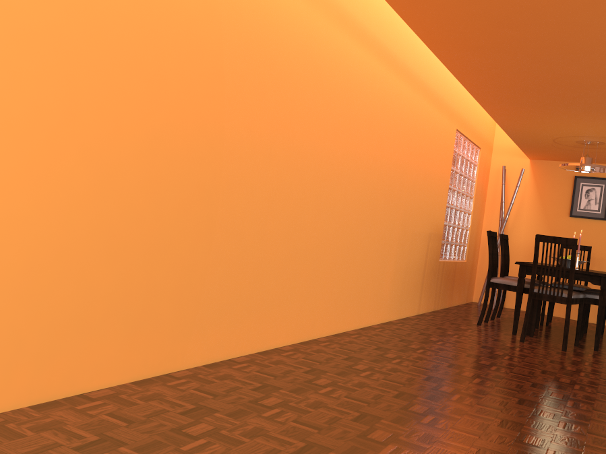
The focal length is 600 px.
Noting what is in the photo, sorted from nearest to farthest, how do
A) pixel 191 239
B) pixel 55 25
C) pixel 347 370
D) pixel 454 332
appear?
pixel 55 25 → pixel 191 239 → pixel 347 370 → pixel 454 332

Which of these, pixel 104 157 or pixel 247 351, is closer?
pixel 104 157

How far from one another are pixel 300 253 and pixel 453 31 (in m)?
1.38

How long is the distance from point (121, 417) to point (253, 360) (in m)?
1.00

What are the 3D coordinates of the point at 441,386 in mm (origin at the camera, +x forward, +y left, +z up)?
(2737, -627, -727)

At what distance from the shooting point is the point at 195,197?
7.76ft

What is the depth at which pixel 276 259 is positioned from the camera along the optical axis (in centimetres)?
297

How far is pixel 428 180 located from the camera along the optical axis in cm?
501

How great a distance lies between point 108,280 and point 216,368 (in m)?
0.72

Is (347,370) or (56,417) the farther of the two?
(347,370)

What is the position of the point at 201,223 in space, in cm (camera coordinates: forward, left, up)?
(242, 41, 1)

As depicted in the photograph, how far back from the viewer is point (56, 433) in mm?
1624

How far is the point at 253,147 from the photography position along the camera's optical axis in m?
2.68

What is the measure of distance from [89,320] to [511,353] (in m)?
2.83

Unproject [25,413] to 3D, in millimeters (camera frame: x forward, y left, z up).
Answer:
(1730, 807, -543)

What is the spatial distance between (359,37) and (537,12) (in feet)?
3.70

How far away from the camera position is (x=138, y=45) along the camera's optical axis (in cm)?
200

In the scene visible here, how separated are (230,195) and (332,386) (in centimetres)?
91

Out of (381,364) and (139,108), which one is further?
(381,364)

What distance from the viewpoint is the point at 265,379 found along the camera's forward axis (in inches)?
96.7

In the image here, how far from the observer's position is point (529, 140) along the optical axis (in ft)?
18.7

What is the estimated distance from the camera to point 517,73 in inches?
141

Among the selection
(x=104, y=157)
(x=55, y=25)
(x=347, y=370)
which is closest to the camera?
(x=55, y=25)
